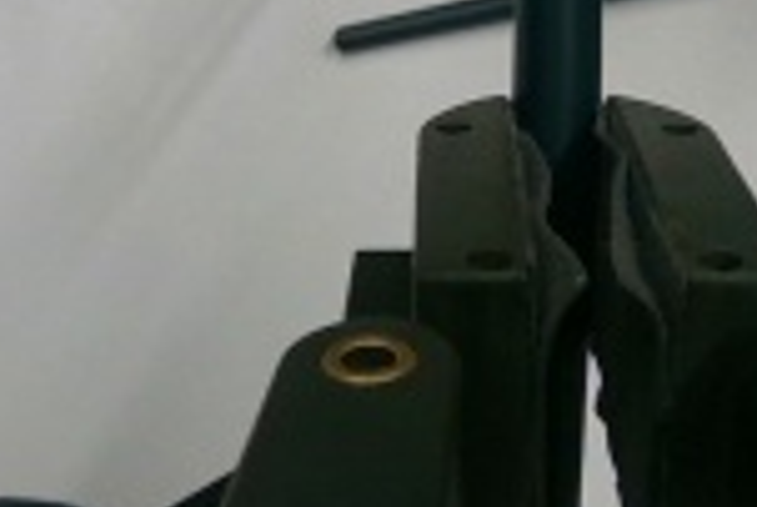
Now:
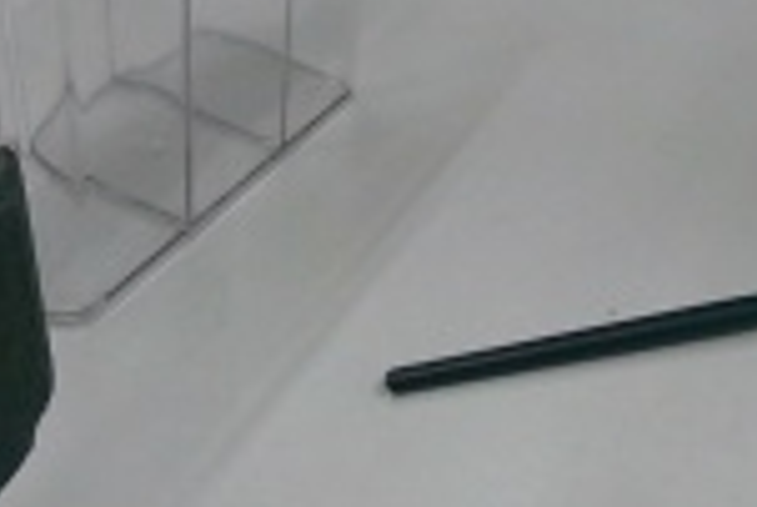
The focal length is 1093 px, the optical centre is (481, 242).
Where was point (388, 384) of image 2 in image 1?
[337, 43]
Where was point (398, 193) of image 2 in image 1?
out of view
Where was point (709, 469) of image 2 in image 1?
hidden
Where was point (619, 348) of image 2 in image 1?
[577, 3]
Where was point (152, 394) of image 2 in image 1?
[95, 53]
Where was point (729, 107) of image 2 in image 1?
out of view
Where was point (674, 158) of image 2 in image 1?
out of view
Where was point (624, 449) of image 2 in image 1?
hidden
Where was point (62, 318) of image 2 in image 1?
out of view
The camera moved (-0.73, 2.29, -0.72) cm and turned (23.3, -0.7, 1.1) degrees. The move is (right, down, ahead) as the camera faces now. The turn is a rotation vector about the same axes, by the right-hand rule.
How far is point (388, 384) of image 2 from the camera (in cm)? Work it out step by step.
Match in image 1: (337, 43)
Lens distortion: small
With the camera's turn undone = (337, 43) rotated by (-23.3, 0.7, -1.1) degrees = (350, 497)
Parallax in y = 497 - 384 = 113 px
Pixels from centre = 497 - 242 = 255 px
Depth = (focal length * move down - pixels from centre * move ahead) / parallax = (1093 * 2.29 - 255 * (-0.72)) / 113 = (2502.97 - (-183.6)) / 113 = 2686.57 / 113 = 23.8 cm
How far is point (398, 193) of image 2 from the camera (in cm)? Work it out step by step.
Match in image 1: out of view, so can't triangulate
Depth by eye: about 29.4 cm
